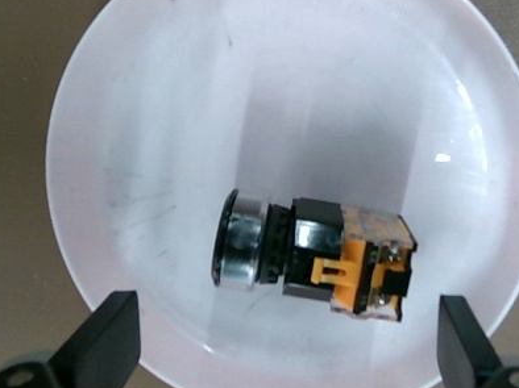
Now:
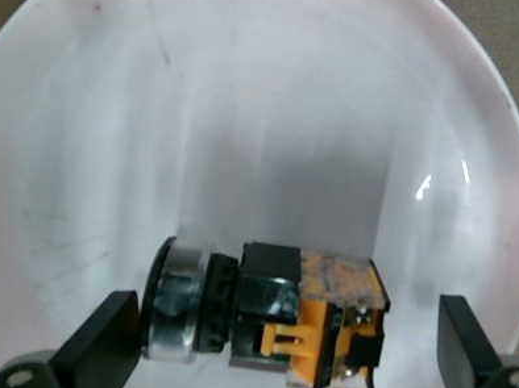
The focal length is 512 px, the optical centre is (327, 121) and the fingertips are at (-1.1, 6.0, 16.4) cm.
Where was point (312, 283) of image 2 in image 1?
[353, 227]
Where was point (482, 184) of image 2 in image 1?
[496, 153]
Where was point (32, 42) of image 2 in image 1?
[119, 27]
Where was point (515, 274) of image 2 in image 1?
out of view
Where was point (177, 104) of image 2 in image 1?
[238, 80]
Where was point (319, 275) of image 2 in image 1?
[358, 223]
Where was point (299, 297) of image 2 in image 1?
[342, 238]
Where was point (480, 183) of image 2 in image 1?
[494, 152]
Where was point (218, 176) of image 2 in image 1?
[271, 141]
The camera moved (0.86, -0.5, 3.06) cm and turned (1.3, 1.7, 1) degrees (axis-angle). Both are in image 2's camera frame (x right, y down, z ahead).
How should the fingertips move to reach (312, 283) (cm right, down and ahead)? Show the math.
Match in image 1: (353, 227)
Lens distortion: small
Corrected for the turn = (353, 227) rotated by (-1.3, -1.7, -1) degrees = (340, 239)
Disparity in y = 239 - 283 = -44 px
Pixels from centre = 239 - 121 = 118 px
Depth = (focal length * move down - pixels from centre * move ahead) / disparity = (512 * (-0.5) - 118 * 3.06) / (-44) = (-256 - 361.08) / (-44) = -617.08 / (-44) = 14.0 cm
Right of the camera = (x - centre x) * depth / focal length = (312 - 327) * 14.0 / 512 = -0.4 cm
Down from the camera = (y - centre y) * depth / focal length = (283 - 121) * 14.0 / 512 = 4.4 cm
From the fingertips = (right, down, depth) - fingertips = (-0.4, 4.4, 14.0) - (-1.1, 6.0, 16.4) = (0.7, -1.6, -2.4) cm
Between the fingers? maybe
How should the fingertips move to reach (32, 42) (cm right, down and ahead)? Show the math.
Match in image 1: (119, 27)
Lens distortion: small
Corrected for the turn = (119, 27) rotated by (-1.3, -1.7, -1) degrees = (100, 42)
Disparity in x = 100 - 32 = 68 px
Pixels from centre = 100 - 327 = -227 px
Depth = (focal length * move right - pixels from centre * move ahead) / disparity = (512 * 0.86 - (-227) * 3.06) / 68 = (440.32 - (-694.62)) / 68 = 1134.94 / 68 = 16.7 cm
Right of the camera = (x - centre x) * depth / focal length = (32 - 327) * 16.7 / 512 = -9.6 cm
Down from the camera = (y - centre y) * depth / focal length = (42 - 121) * 16.7 / 512 = -2.6 cm
From the fingertips = (right, down, depth) - fingertips = (-9.6, -2.6, 16.7) - (-1.1, 6.0, 16.4) = (-8.5, -8.6, 0.3) cm
Between the fingers? no
